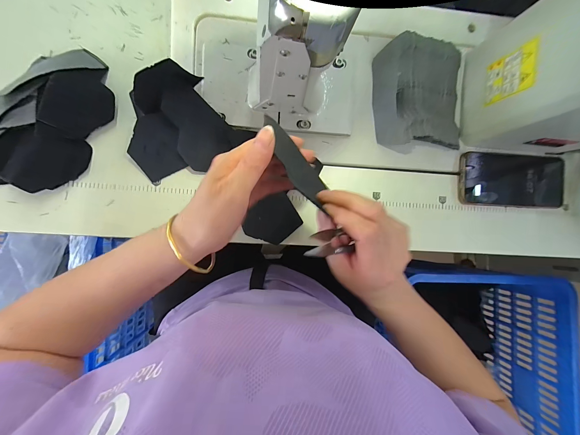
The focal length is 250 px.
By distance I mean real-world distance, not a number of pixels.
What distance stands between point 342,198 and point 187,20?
0.317 meters

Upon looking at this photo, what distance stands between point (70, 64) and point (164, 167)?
0.563 feet

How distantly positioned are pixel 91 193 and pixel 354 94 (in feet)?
1.203

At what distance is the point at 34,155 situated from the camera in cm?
29.5

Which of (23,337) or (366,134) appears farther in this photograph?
(366,134)

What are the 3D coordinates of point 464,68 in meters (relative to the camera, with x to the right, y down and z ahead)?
(0.245, -0.210, 0.354)

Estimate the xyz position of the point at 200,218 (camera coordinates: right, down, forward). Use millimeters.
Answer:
(-70, 0, 197)

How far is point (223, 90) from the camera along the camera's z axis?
0.322m

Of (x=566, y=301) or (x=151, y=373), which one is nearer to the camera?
(x=151, y=373)

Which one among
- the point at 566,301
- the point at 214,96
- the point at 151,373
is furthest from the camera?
the point at 566,301

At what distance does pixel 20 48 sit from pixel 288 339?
472 millimetres

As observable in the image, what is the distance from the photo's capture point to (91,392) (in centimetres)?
17.4

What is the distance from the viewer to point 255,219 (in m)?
0.330

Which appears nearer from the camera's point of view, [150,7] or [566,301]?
[150,7]

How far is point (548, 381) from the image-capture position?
0.603 m

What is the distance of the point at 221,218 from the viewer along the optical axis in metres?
0.198

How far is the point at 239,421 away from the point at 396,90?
0.381 metres

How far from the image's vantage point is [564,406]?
1.869 feet

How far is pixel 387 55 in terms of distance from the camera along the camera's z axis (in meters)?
0.337

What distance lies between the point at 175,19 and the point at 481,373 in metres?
0.572

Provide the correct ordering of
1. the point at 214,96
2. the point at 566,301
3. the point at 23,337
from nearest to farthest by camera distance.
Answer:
1. the point at 23,337
2. the point at 214,96
3. the point at 566,301

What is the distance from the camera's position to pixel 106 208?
318 mm

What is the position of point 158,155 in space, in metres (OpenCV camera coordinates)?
(-0.168, -0.079, 0.321)
